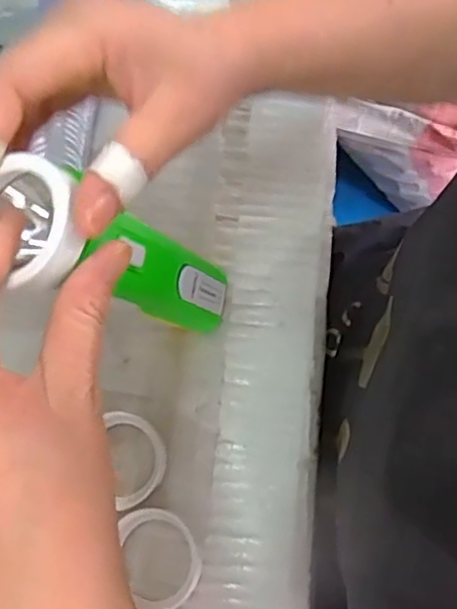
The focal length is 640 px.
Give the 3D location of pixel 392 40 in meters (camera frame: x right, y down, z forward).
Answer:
(0.084, -0.135, 0.313)

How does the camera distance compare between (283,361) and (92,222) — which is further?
(283,361)

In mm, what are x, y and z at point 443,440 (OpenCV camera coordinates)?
(74, 46, 222)

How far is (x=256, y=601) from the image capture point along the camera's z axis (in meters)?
0.359

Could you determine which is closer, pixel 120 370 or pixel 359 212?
pixel 120 370

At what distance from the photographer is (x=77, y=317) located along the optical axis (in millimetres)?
232

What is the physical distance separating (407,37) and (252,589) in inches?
11.94

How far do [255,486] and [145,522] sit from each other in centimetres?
6.5

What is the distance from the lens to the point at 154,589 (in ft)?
1.206

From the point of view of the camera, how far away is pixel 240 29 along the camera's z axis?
0.275m

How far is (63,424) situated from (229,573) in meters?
0.192

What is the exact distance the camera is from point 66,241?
0.234 meters

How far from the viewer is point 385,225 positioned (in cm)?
56.7

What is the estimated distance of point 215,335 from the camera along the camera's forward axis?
0.394 metres

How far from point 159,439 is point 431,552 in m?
0.204

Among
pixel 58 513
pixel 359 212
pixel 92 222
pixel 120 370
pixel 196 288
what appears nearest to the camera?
pixel 58 513

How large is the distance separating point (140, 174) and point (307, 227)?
18.1 centimetres

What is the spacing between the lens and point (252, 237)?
400mm

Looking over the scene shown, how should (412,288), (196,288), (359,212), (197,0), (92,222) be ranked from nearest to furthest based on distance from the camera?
(92,222), (412,288), (196,288), (197,0), (359,212)

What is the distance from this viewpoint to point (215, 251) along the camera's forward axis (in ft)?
1.319

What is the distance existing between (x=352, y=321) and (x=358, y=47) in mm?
197

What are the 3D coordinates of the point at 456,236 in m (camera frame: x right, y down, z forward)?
(0.095, -0.029, 0.261)

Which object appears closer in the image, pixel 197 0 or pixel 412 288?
pixel 412 288
